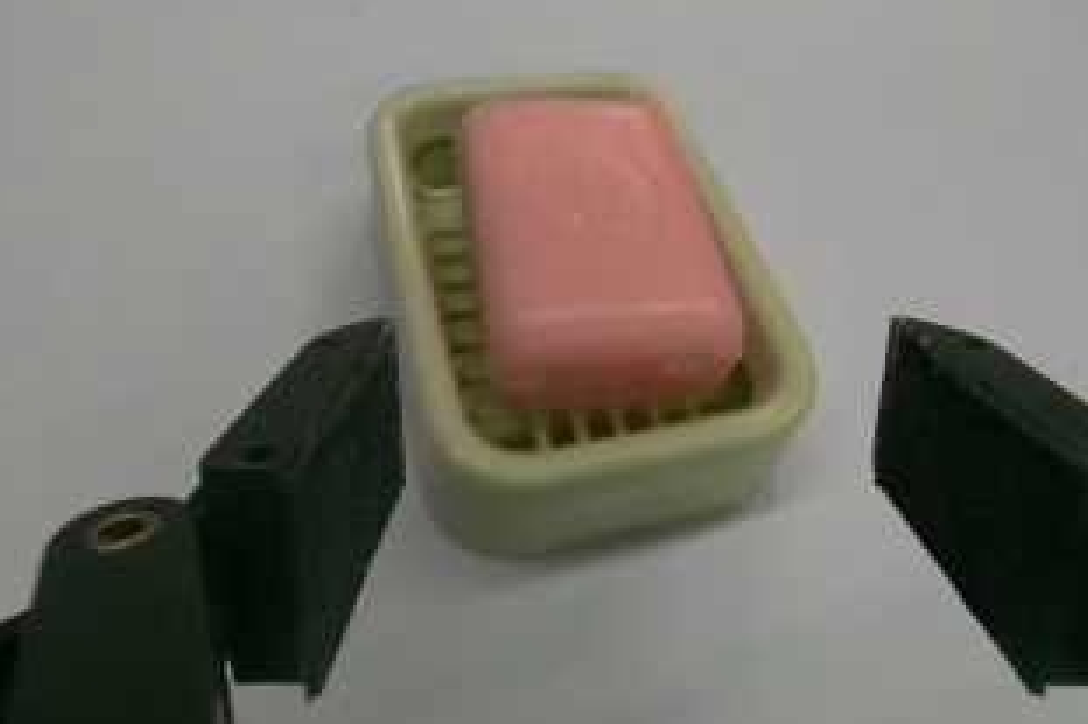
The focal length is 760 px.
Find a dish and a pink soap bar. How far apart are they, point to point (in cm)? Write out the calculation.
Dish: at (596, 494), depth ~ 15.0 cm
Pink soap bar: at (599, 250), depth ~ 16.0 cm
Difference across the image ~ 4.9 cm
Depth difference = 16.0 - 15.0 = 1.0 cm
Total distance = sqrt(difference across the image**2 + depth difference**2) = sqrt(4.9**2 + 1.0**2) = 5.0 cm
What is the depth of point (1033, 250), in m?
0.24
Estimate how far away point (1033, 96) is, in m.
0.29
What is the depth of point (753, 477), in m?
0.17
